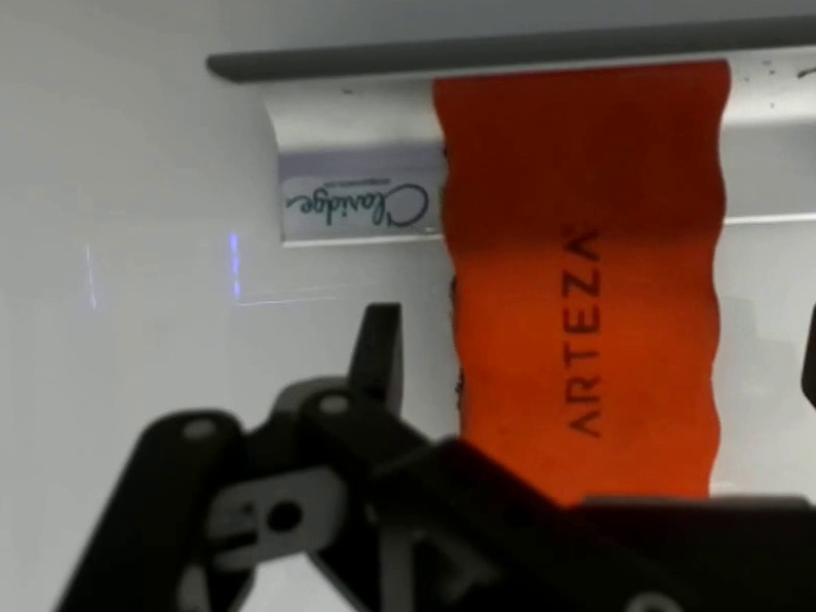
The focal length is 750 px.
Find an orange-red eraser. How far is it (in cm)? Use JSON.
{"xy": [516, 182], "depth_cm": 14.3}
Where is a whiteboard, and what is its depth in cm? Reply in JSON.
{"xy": [55, 438], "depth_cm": 22.6}
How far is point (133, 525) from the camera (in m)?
0.089
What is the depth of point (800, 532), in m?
0.091
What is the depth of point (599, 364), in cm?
15.0
